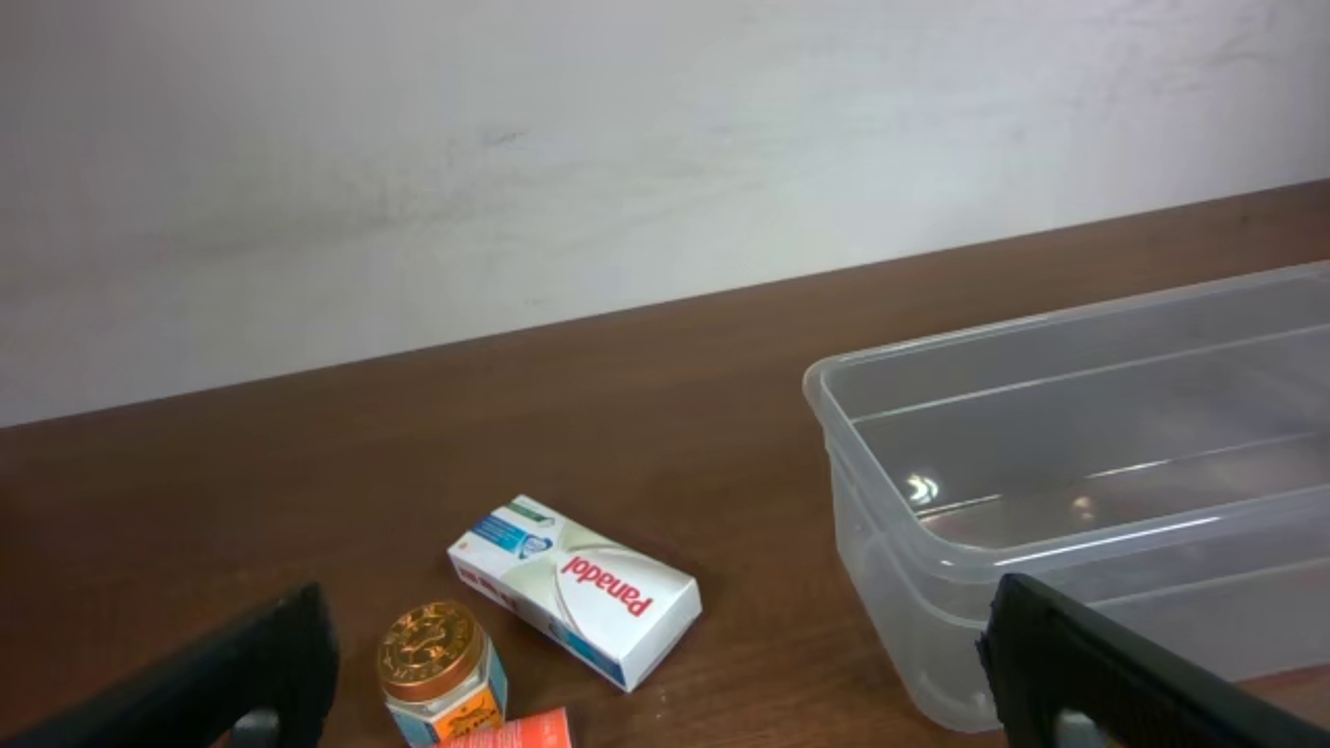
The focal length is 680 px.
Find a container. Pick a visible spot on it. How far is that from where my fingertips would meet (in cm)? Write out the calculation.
Where the fingertips would meet: pixel (660, 615), depth ≈ 9.5 cm
Container: pixel (441, 672), depth ≈ 23.9 cm
Ahead = object depth − fingertip depth = 23.9 − 9.5 = 14.4 cm
Right of the fingertips ≈ -7.9 cm
Down from the fingertips ≈ 7.2 cm
Total distance = √(ahead² + right² + down²) = √(14.4² + (-7.9)² + 7.2²) = 17.9 cm
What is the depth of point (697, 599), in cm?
29.8
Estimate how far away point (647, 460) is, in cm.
42.2
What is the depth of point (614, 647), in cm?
27.1
